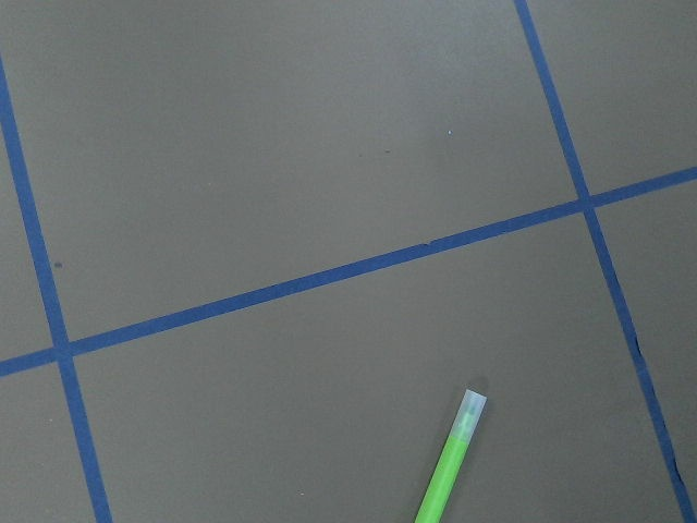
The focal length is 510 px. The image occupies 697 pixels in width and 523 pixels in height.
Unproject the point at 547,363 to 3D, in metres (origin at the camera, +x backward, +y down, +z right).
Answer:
(-0.385, 0.076, 0.151)

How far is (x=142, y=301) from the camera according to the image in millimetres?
356

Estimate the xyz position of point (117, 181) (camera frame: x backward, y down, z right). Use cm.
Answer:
(-36.3, -5.9, -16.6)

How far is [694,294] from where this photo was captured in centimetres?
40.4

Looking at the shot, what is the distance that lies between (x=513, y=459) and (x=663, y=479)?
0.122m

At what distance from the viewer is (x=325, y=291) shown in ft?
1.219

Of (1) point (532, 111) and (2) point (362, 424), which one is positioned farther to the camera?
(1) point (532, 111)

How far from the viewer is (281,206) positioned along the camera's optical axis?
37.4 cm

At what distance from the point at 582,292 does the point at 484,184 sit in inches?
4.47

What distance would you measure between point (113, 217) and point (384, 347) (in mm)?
216

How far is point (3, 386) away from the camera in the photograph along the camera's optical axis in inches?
13.42

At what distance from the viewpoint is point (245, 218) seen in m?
0.371

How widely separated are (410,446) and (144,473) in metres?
0.186

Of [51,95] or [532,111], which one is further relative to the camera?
[532,111]

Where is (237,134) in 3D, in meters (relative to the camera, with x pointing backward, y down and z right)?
(-0.376, -0.096, -0.082)

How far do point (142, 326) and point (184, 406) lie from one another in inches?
2.51

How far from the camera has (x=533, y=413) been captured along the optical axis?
1.245 ft

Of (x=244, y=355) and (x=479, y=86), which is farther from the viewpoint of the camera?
(x=479, y=86)

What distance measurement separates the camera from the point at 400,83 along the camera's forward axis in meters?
0.395

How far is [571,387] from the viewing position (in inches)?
15.15

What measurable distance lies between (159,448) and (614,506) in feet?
1.105
